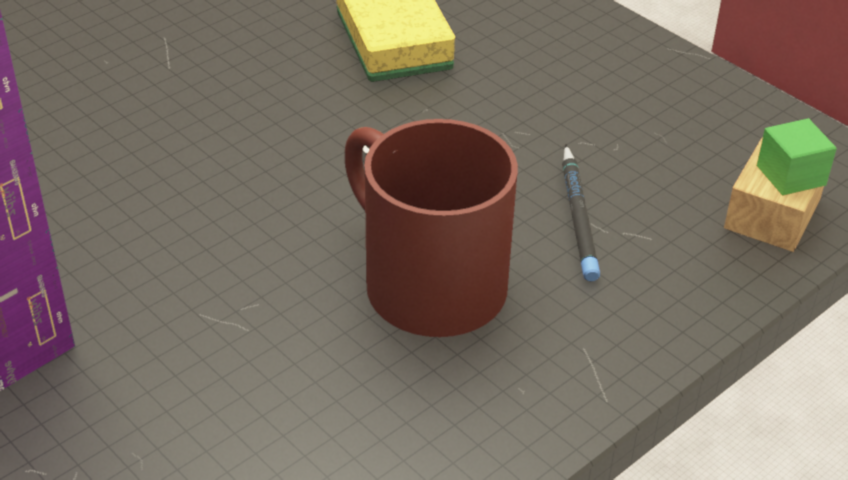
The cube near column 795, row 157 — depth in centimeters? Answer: 72.3
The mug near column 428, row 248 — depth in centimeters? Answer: 65.9
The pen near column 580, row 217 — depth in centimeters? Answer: 75.8
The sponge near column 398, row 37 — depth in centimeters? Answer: 85.8
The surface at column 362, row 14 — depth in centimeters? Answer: 87.7
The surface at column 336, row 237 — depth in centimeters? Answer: 75.6
